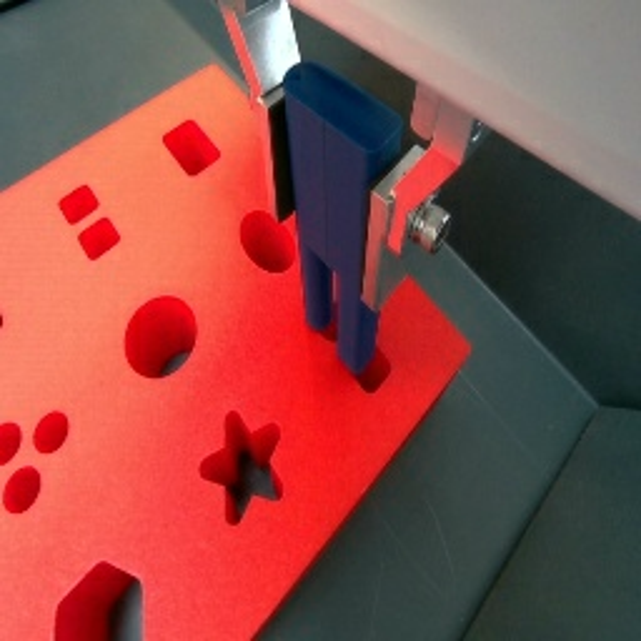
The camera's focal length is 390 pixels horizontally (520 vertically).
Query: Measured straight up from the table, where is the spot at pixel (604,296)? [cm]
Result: 4.3 centimetres
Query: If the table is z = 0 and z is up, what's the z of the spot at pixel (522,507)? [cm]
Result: 0.0 centimetres
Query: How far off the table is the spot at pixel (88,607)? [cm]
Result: 2.9 centimetres
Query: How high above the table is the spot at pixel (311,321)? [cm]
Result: 5.7 centimetres
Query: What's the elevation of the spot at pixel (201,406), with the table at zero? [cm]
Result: 4.9 centimetres
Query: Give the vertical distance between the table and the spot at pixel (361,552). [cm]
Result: 0.0 centimetres
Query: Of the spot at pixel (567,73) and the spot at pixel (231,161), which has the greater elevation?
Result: The spot at pixel (567,73)
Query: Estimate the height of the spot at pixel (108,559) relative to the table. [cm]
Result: 5.0 centimetres
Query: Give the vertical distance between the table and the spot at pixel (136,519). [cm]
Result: 5.0 centimetres
